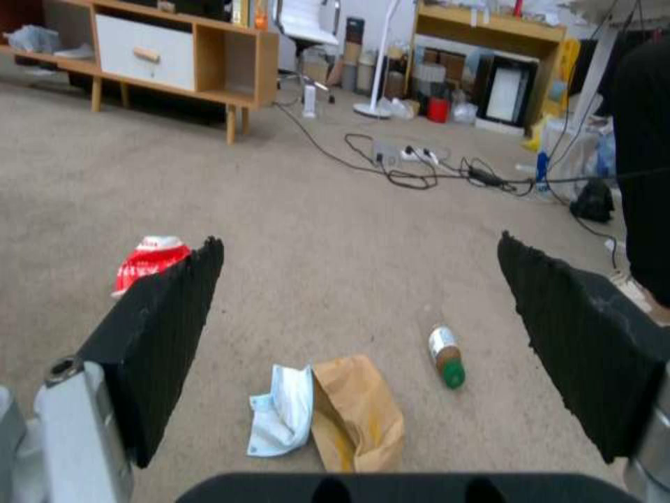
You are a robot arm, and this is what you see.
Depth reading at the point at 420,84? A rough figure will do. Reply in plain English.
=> Relative to the camera, the point at 420,84 sits at a depth of 11 ft.
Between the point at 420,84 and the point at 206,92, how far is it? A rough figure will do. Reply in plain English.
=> The distance from the point at 206,92 to the point at 420,84 is 8 ft.
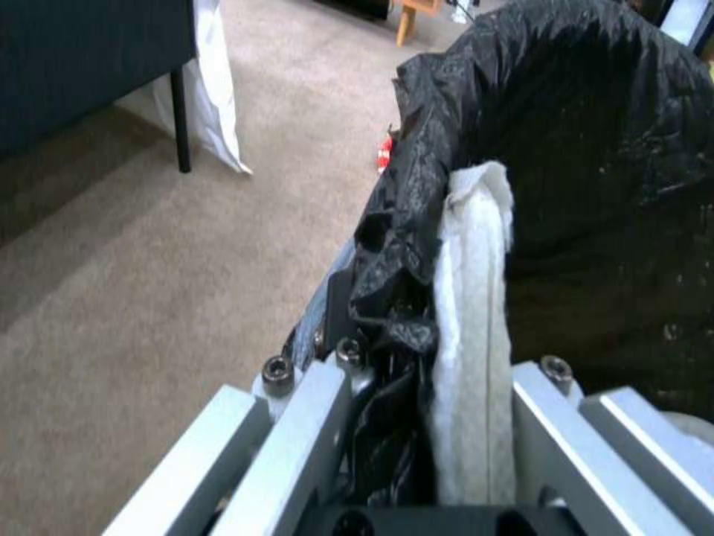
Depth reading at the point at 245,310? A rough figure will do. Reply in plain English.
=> Relative to the camera, the point at 245,310 sits at a depth of 2 ft.
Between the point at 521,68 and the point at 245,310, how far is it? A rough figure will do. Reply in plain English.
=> The distance from the point at 245,310 to the point at 521,68 is 2 ft.
